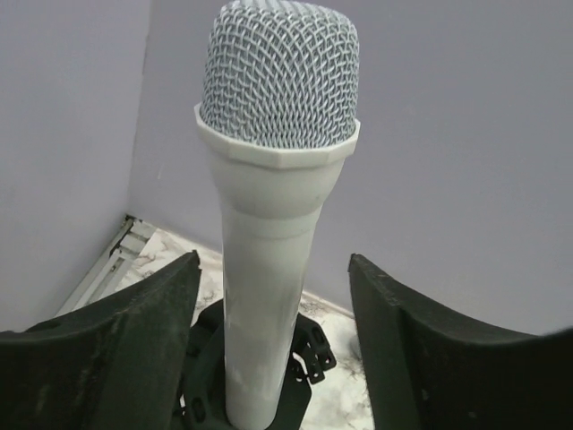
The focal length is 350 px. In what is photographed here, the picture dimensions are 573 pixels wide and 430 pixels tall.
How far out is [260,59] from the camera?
0.267 feet

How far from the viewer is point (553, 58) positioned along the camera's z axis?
0.294 m

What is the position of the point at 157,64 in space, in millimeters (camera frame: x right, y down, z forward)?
(-142, -167, 374)

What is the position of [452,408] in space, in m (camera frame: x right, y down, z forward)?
(0.029, 0.033, 0.061)

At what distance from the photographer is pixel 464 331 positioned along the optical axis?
2.79 inches

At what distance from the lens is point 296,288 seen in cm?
13.5

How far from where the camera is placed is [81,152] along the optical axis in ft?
1.083

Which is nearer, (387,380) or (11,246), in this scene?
(387,380)

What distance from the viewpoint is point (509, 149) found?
35.5 cm

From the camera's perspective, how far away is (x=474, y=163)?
375 mm

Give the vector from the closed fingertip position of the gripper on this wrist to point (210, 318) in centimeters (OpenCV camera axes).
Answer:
(-4.0, 4.0, 5.8)

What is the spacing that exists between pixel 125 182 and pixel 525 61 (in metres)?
0.485

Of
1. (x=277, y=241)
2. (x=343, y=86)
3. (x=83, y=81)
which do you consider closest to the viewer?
(x=343, y=86)

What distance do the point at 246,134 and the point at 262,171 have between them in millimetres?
10

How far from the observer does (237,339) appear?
147 millimetres

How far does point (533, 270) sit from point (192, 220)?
1.592 feet

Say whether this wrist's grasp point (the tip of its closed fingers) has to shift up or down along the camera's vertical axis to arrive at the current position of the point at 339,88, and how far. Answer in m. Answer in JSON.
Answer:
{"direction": "up", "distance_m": 0.052}

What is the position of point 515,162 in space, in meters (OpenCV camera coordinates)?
(0.237, -0.059, 0.364)

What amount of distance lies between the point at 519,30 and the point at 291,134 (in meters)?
0.305

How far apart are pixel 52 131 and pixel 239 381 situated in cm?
24.0

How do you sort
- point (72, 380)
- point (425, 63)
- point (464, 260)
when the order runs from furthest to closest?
point (464, 260)
point (425, 63)
point (72, 380)

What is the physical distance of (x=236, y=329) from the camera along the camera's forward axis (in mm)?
144

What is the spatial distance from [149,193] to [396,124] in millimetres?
360

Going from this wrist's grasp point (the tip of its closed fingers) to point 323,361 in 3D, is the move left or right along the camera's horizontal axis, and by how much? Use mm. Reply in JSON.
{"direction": "right", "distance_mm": 27}

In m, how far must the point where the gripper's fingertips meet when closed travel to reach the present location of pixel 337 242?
0.365

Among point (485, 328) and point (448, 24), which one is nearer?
point (485, 328)

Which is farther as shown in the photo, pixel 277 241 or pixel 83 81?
pixel 83 81
